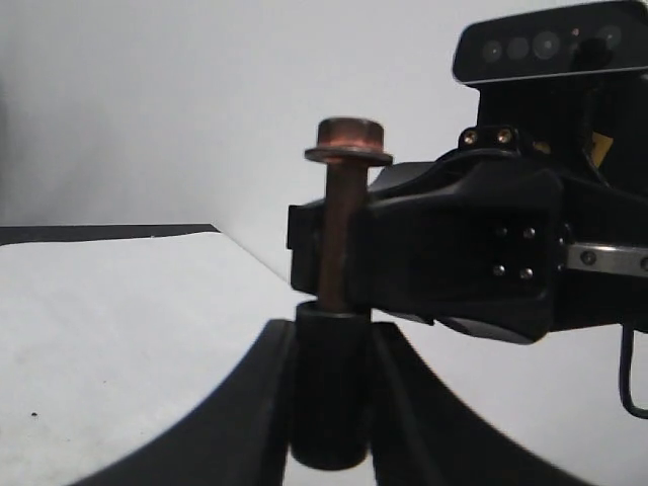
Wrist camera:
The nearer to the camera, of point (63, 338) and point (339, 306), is point (339, 306).
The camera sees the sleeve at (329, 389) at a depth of 10.5 cm.
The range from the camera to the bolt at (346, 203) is 11.3 cm.
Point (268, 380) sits 8.7 cm from the camera.
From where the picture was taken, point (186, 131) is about 92.7 cm away.
